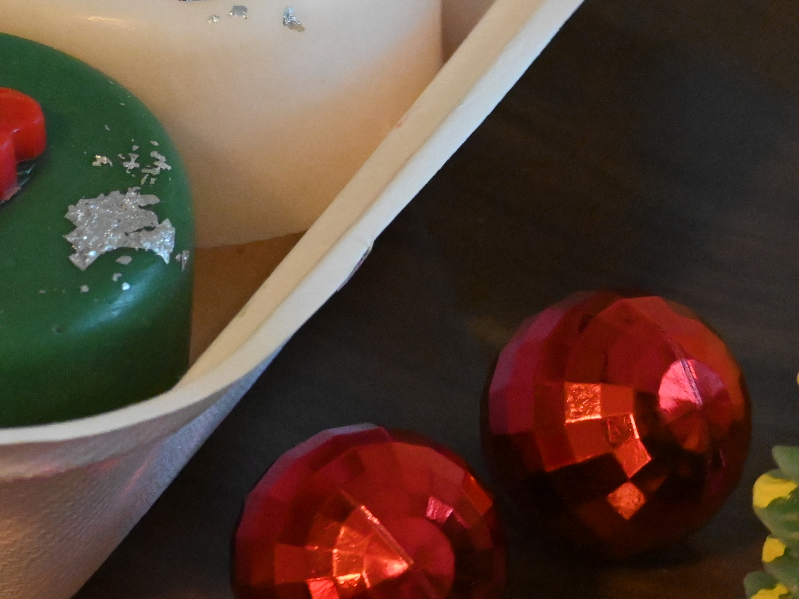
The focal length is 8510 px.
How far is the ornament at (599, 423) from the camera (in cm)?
94.0
